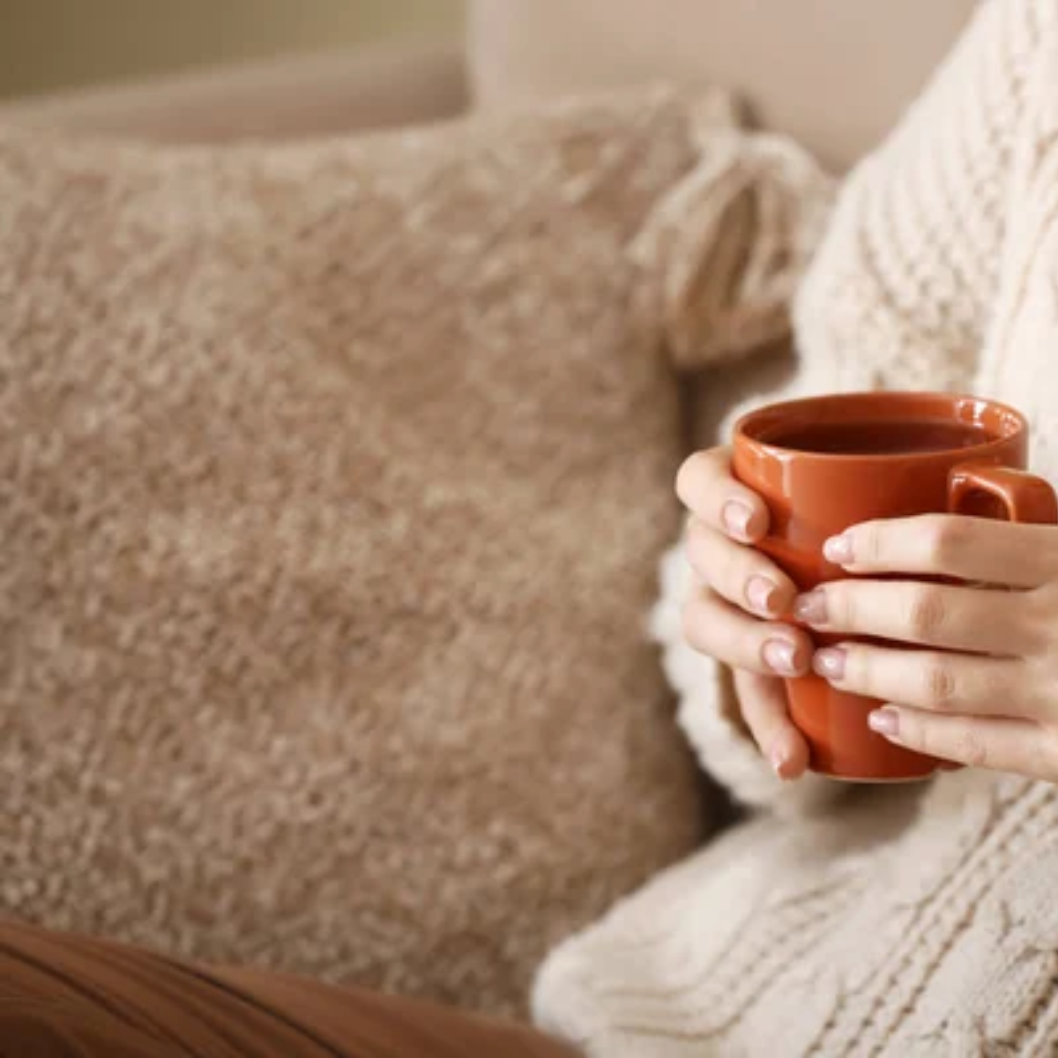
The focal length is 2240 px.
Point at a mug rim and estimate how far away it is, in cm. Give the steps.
Position in the image: (874, 395)
Edges: (733, 427), (1030, 424)
Size in the image = sqrt((1030 - 733)^2 + (427 - 424)^2) = 297 px
Real size: about 8.6 cm
Distance from the camera = focal length * real size / size in the image = 2240 * 8.6 / 297 = 64.9 cm
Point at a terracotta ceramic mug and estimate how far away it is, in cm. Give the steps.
Position in the image: (866, 485)
Edges: (815, 771), (905, 395)
Size in the image = sqrt((905 - 815)^2 + (771 - 395)^2) = 387 px
Real size: about 10.7 cm
Distance from the camera = focal length * real size / size in the image = 2240 * 10.7 / 387 = 61.9 cm
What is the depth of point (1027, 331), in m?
0.774
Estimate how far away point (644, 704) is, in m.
0.895
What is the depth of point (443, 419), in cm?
88.2
